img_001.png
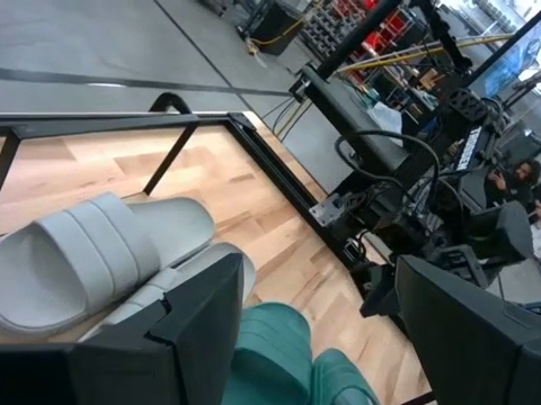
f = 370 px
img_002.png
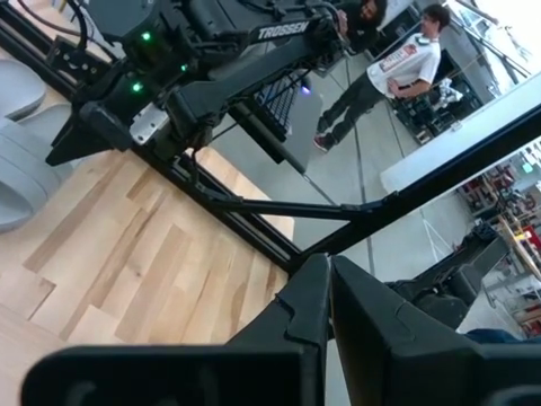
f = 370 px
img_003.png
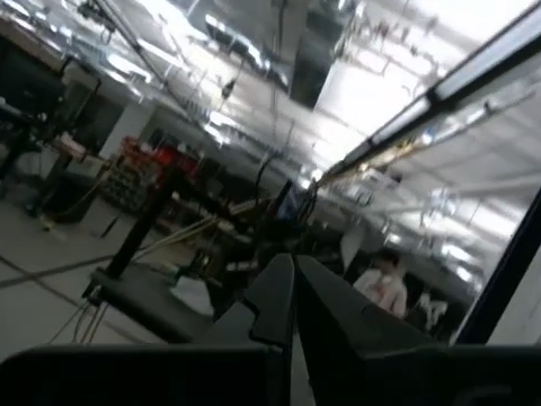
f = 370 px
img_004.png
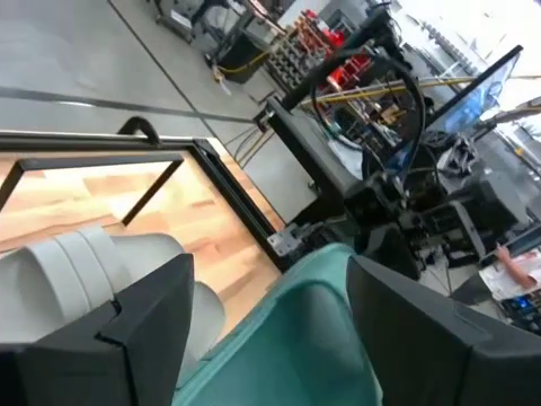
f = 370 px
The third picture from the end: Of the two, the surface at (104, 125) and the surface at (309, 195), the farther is the surface at (309, 195).
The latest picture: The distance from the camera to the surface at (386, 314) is eight centimetres.
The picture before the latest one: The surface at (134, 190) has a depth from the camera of four hundred forty-nine centimetres.
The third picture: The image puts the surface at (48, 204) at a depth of three hundred seventy-nine centimetres.
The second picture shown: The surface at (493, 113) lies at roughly three hundred forty-one centimetres from the camera.
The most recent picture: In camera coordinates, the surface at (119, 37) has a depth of three hundred thirty-three centimetres.
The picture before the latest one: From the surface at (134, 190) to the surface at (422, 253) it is three hundred seventy centimetres.
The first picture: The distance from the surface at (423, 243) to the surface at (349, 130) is seventy-two centimetres.
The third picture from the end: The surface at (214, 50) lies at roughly forty-four centimetres from the camera.
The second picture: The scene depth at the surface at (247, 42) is forty-six centimetres.
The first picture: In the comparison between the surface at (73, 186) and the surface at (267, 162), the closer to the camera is the surface at (73, 186).
